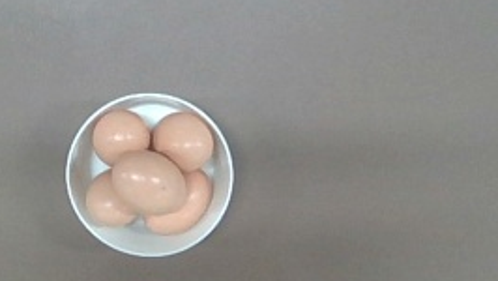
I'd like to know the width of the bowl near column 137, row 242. About 4.7 inches
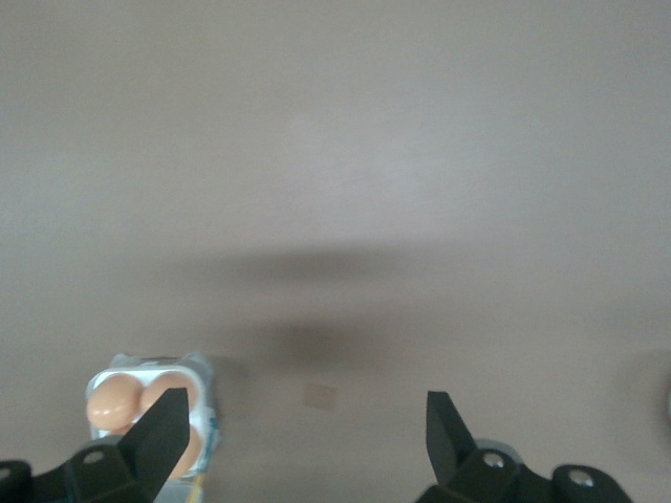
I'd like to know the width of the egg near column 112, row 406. About 1.6 inches
